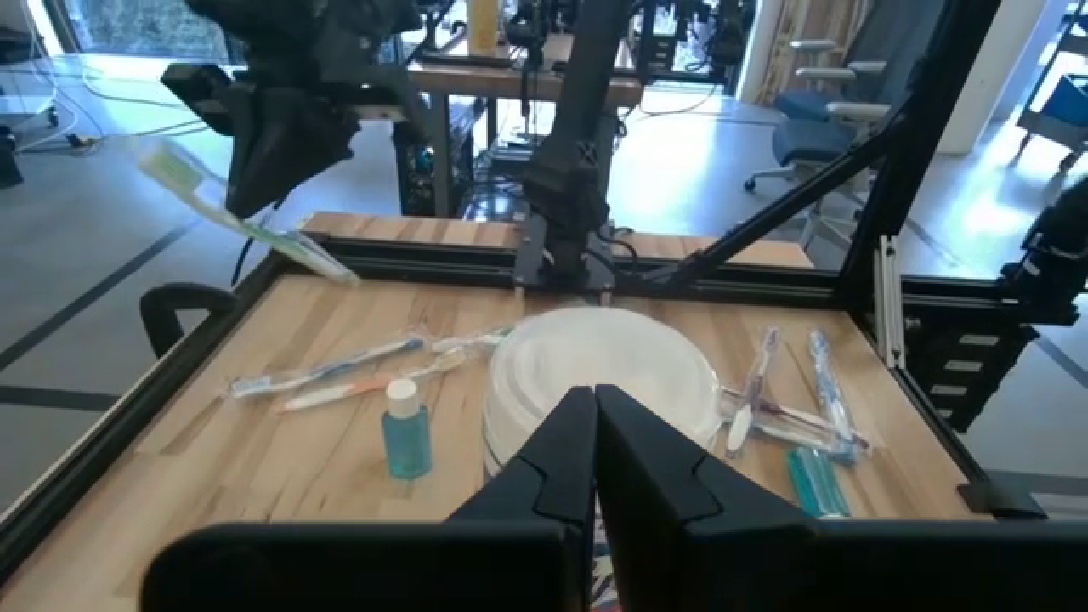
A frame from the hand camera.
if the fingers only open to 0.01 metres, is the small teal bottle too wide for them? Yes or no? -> yes
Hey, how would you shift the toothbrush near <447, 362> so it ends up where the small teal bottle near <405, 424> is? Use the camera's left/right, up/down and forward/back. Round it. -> 0.00 metres to the left, then 0.03 metres down, then 0.16 metres back
